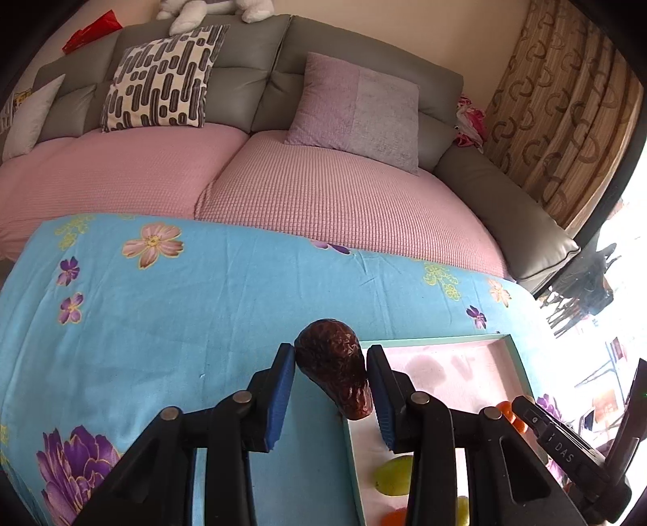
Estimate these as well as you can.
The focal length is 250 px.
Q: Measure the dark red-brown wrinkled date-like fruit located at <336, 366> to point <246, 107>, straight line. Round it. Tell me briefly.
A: 0.87 m or so.
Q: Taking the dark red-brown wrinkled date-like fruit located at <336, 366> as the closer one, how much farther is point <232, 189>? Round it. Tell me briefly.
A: It's 0.28 m deeper.
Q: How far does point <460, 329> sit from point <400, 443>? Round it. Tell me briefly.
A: It comes to 0.32 m.
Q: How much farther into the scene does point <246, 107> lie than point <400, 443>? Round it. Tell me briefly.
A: Depth difference is 0.58 m.
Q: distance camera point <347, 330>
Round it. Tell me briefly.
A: Somewhere near 0.12 m.
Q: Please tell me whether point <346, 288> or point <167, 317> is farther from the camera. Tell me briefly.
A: It's point <346, 288>.
